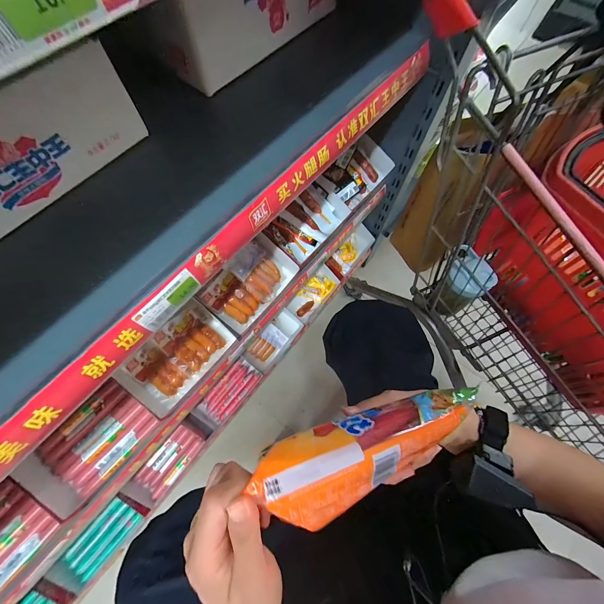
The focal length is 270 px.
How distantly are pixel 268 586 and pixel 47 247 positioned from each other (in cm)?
43.6

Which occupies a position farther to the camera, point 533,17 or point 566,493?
point 533,17

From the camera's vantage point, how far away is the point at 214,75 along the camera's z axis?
1.324ft

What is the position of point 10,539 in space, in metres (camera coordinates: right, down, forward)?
(-0.483, 0.394, 0.449)

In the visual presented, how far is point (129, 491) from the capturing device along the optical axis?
2.239 ft

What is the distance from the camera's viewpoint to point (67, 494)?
468 millimetres

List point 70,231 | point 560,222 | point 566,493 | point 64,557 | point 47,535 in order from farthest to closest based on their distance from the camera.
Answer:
point 64,557, point 47,535, point 70,231, point 560,222, point 566,493

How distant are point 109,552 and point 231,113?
3.296ft

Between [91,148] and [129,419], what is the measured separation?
463 mm

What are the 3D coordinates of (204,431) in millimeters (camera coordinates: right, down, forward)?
(-272, 361, 755)

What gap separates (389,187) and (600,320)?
1.769 ft

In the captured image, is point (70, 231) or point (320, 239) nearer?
point (70, 231)

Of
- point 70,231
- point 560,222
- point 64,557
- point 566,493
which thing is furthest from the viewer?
point 64,557

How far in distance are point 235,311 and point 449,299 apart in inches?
18.05

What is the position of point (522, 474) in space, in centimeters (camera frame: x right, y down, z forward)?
(24.4, 19.1, 30.0)

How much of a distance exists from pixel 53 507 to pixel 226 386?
394 millimetres

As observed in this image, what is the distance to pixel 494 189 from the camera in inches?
18.67

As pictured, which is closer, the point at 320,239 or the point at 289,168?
the point at 289,168

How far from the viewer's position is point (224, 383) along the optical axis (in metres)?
0.78

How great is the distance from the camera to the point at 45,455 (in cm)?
48.5

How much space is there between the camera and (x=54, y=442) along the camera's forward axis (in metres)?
0.49

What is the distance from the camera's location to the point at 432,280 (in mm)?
603

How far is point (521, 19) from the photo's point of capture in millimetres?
692
